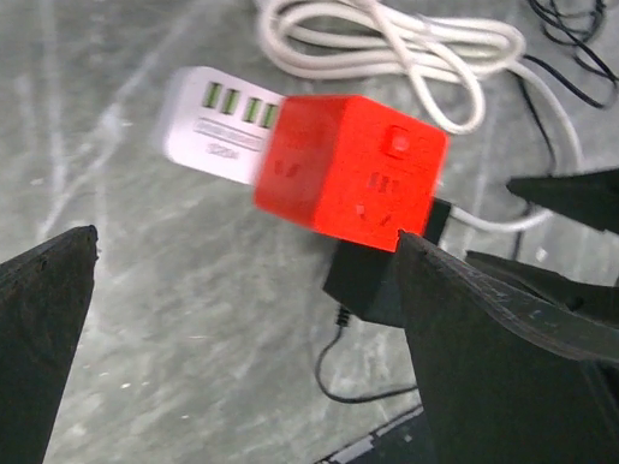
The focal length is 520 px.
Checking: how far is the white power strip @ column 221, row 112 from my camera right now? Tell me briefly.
Its depth is about 25 centimeters.
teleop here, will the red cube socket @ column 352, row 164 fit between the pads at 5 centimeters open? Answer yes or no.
No
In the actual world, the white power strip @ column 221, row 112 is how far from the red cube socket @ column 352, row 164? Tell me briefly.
roughly 7 centimeters
